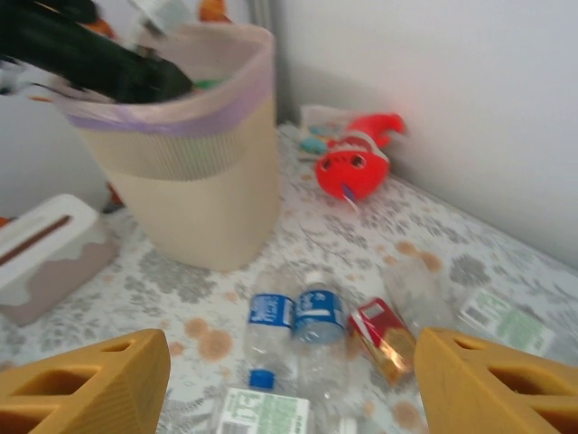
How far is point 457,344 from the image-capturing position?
0.263 feet

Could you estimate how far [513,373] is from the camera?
0.071 m

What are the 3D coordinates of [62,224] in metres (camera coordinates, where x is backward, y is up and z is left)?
(-0.564, -0.014, 0.363)

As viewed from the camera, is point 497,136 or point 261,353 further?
point 497,136

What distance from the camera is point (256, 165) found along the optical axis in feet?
1.578

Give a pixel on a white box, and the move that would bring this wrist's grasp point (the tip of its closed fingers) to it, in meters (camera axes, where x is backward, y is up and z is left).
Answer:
(45, 249), offset (-0.429, -0.015, 0.363)

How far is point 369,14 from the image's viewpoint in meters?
0.622

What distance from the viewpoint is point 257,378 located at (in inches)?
16.34

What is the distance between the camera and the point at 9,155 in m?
0.596

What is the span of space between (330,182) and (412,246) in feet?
0.574

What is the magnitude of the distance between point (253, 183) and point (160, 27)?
0.211 metres

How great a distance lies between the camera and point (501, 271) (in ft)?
1.733

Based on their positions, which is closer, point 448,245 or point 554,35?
point 554,35

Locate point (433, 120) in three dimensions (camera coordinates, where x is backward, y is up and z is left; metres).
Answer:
(-0.633, 0.171, -0.256)

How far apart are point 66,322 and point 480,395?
610mm

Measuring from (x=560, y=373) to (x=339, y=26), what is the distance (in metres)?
0.739

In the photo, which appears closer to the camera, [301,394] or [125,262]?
[301,394]

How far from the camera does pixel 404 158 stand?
2.389ft
